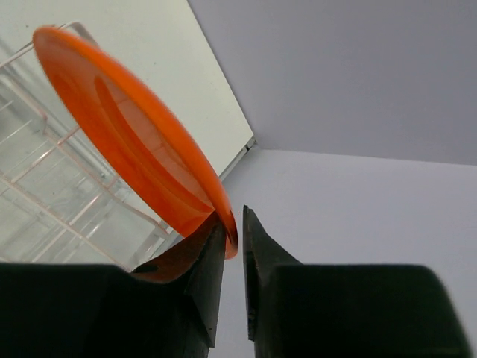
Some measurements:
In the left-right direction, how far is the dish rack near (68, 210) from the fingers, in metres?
Left: 0.247 metres
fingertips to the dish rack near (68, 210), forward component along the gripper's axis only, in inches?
5.8 inches
